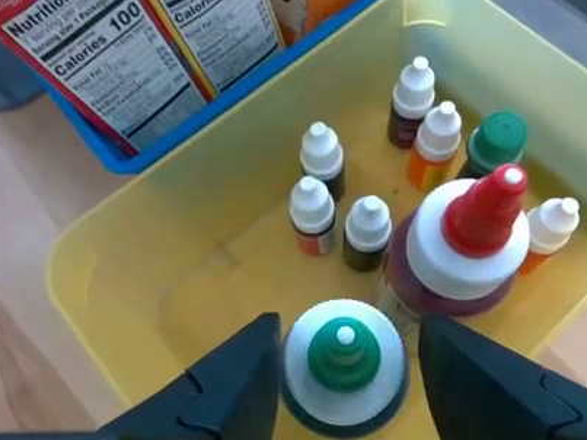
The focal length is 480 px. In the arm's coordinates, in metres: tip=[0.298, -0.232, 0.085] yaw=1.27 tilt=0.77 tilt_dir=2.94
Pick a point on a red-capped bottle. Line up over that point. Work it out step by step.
Red-capped bottle: at (471, 238)
Where the gripper would land: (359, 339)
Offset right in the picture ≈ 0.025 m
Offset up in the picture ≈ 0.019 m
Picture right, in the arm's axes = (cos(yaw), sin(yaw)) = (cos(1.27), sin(1.27)) = (0.296, 0.955)
Picture up, in the arm's axes = (-sin(yaw), cos(yaw)) = (-0.955, 0.296)
Move = offset right * picture right + offset up * picture up = 0.025 * (0.296, 0.955) + 0.019 * (-0.955, 0.296) = (-0.011, 0.029) m
Target = tip + move = (0.298, -0.232) + (-0.011, 0.029) = (0.287, -0.203) m
Distance to move = sqrt((-0.011)^2 + 0.029^2) = 0.031 m
Lined up before moving (within 0.02 m)? 0.031 >= 0.02, so no
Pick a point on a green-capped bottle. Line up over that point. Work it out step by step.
Green-capped bottle: at (343, 357)
Where the gripper would land: (359, 339)
Offset right in the picture ≈ -0.003 m
Offset up in the picture ≈ -0.006 m
Picture right, in the arm's axes = (cos(yaw), sin(yaw)) = (cos(1.27), sin(1.27)) = (0.296, 0.955)
Picture up, in the arm's axes = (-sin(yaw), cos(yaw)) = (-0.955, 0.296)
Move = offset right * picture right + offset up * picture up = -0.003 * (0.296, 0.955) + (-0.006) * (-0.955, 0.296) = (0.005, -0.005) m
Target = tip + move = (0.298, -0.232) + (0.005, -0.005) = (0.303, -0.237) m
Distance to move = sqrt(0.005^2 + (-0.005)^2) = 0.007 m
Lined up before moving (within 0.02 m)? 0.007 < 0.02, so yes
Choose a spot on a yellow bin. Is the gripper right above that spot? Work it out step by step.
Yellow bin: at (144, 273)
Where the gripper would land: (359, 339)
Offset right in the picture ≈ -0.085 m
Offset up in the picture ≈ 0.044 m
Picture right, in the arm's axes = (cos(yaw), sin(yaw)) = (cos(1.27), sin(1.27)) = (0.296, 0.955)
Picture up, in the arm's axes = (-sin(yaw), cos(yaw)) = (-0.955, 0.296)
Move = offset right * picture right + offset up * picture up = -0.085 * (0.296, 0.955) + 0.044 * (-0.955, 0.296) = (-0.067, -0.068) m
Target = tip + move = (0.298, -0.232) + (-0.067, -0.068) = (0.231, -0.300) m
Distance to move = sqrt((-0.067)^2 + (-0.068)^2) = 0.095 m
Lined up (within 0.02 m)? 0.095 >= 0.02, so no
